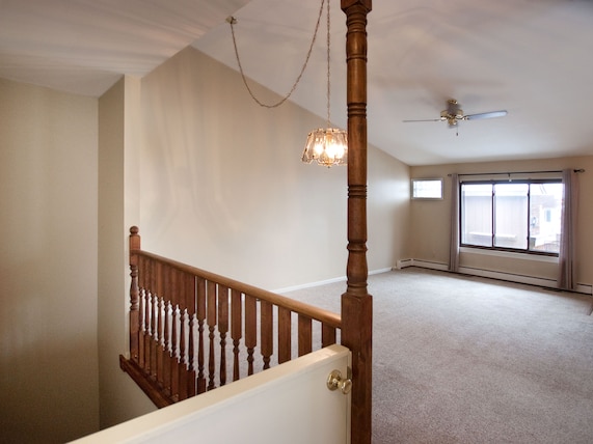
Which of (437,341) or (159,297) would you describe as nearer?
(159,297)

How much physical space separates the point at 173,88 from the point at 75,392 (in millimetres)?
3513

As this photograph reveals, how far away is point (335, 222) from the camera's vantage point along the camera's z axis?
255 inches

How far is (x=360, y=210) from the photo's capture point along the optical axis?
1401 mm

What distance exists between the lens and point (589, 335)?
4015 mm

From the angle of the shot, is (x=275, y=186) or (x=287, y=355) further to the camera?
(x=275, y=186)

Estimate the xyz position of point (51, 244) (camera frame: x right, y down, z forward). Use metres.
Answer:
(-2.31, 0.21, 3.43)

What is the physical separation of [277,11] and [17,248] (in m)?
3.37

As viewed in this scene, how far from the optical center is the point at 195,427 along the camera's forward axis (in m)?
1.03

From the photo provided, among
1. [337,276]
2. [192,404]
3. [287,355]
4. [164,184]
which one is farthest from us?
[337,276]

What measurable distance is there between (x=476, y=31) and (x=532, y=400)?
10.5 ft

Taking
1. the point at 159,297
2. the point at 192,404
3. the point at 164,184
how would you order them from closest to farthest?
the point at 192,404, the point at 159,297, the point at 164,184

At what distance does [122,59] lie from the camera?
2.73 m

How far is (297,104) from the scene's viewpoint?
586cm

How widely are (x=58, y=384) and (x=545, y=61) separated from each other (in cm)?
571

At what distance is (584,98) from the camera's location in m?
4.03

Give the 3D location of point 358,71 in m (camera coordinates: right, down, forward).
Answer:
(0.24, -0.58, 1.37)

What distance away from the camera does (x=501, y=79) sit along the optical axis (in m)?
3.99

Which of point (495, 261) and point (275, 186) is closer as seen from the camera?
point (275, 186)

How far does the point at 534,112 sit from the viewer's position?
4.56 meters

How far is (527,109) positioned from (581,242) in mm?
2763

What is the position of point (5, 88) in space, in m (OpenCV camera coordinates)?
(-2.54, -1.17, 3.17)

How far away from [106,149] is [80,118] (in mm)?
472
